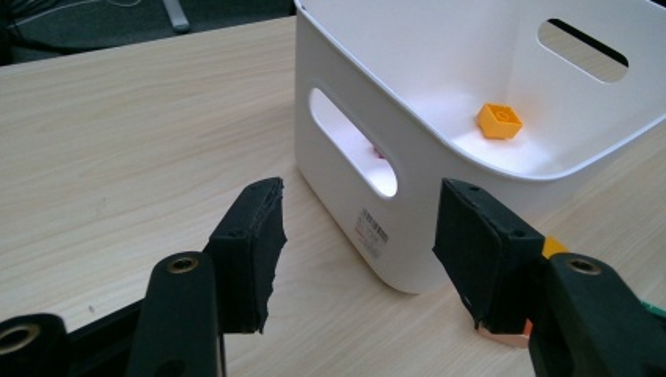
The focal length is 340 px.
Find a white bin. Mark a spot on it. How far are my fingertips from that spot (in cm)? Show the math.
Where the fingertips would meet: at (361, 211), depth: about 11.4 cm
White bin: at (406, 63), depth: about 31.7 cm
Ahead = object depth - fingertip depth = 31.7 - 11.4 = 20.3 cm
Right of the fingertips: about 5.9 cm
Down from the fingertips: about -12.4 cm
Total distance = sqrt(ahead^2 + right^2 + down^2) = sqrt(20.3^2 + 5.9^2 + (-12.4)^2) = 24.5 cm
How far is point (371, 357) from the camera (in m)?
0.219
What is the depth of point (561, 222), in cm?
30.7
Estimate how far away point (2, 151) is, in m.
0.279
